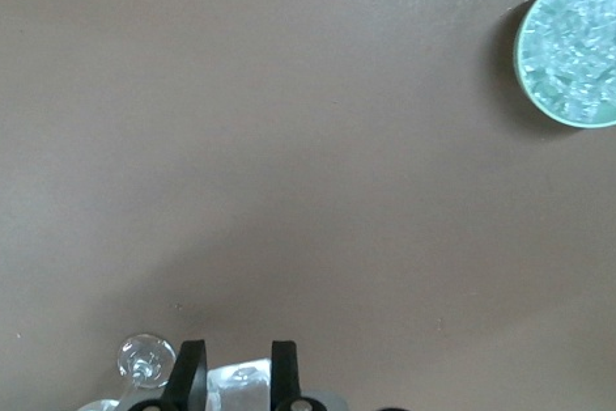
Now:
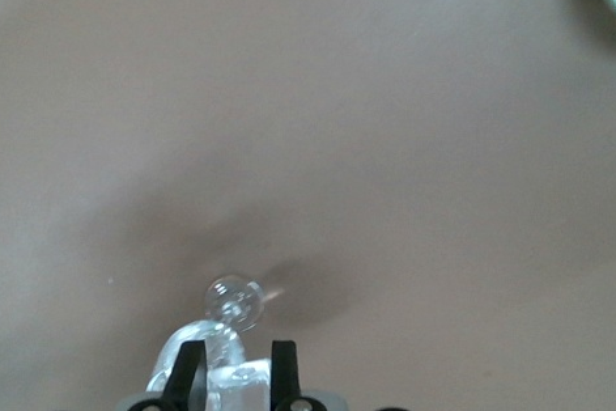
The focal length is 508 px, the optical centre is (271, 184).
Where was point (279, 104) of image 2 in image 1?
[193, 166]
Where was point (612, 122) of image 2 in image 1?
[523, 199]
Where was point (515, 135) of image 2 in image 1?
[430, 208]
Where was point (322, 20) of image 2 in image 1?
[239, 83]
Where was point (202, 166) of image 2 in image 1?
[114, 225]
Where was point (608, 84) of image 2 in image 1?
[520, 163]
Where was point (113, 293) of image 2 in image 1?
[22, 348]
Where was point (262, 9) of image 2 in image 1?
[176, 68]
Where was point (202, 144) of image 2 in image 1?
[113, 203]
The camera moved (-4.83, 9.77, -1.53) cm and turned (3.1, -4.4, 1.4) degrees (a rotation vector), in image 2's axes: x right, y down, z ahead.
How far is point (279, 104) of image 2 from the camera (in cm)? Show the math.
In image 1: (193, 166)
Lens distortion: small
Without the rotation = (193, 166) rotated by (-3.1, 4.4, -1.4) degrees = (232, 195)
Disparity in y = 195 - 104 = 91 px
Pixels from centre = 195 - 184 = 11 px
Depth = (focal length · move down - pixels from centre · move ahead) / disparity = (508 · 9.77 - 11 · (-1.53)) / 91 = (4963.16 - (-16.83)) / 91 = 4979.99 / 91 = 54.7 cm
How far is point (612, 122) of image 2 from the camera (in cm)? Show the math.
In image 1: (523, 199)
Lens distortion: small
Without the rotation = (523, 199) rotated by (-3.1, 4.4, -1.4) degrees = (575, 221)
Disparity in y = 221 - 122 = 99 px
Pixels from centre = 221 - 184 = 37 px
Depth = (focal length · move down - pixels from centre · move ahead) / disparity = (508 · 9.77 - 37 · (-1.53)) / 99 = (4963.16 - (-56.61)) / 99 = 5019.77 / 99 = 50.7 cm
